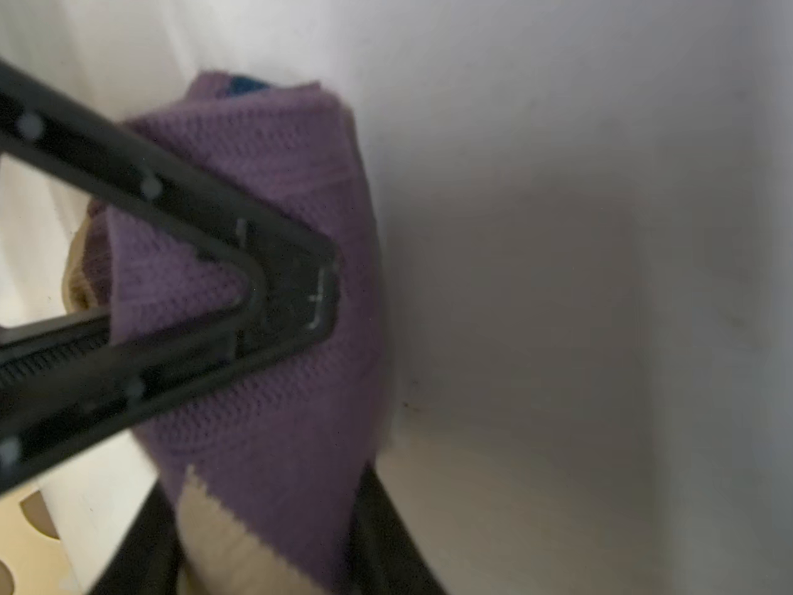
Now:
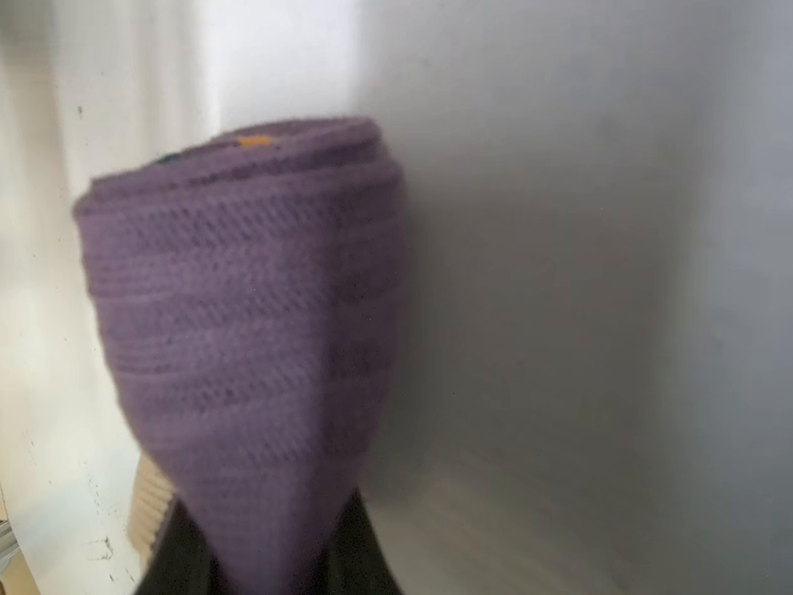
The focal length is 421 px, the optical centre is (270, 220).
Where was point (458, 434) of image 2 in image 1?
[475, 245]
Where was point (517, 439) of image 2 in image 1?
[538, 212]
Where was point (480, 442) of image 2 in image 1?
[500, 241]
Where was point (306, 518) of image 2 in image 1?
moved
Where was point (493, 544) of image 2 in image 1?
[552, 363]
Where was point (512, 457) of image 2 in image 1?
[540, 238]
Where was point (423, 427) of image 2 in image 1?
[437, 260]
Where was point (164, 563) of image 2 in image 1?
on the gripper
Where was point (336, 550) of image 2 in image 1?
on the gripper
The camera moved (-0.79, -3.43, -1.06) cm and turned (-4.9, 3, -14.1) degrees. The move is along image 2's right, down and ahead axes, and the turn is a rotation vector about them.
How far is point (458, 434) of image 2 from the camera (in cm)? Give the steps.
Same point in image 1: (475, 245)
Lens distortion: small, but non-square pixels can throw off triangulation
Depth by eye ≈ 8.4 cm
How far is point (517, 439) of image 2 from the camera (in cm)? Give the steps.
Same point in image 1: (538, 212)
Lens distortion: small, but non-square pixels can throw off triangulation
Depth by eye ≈ 7.7 cm
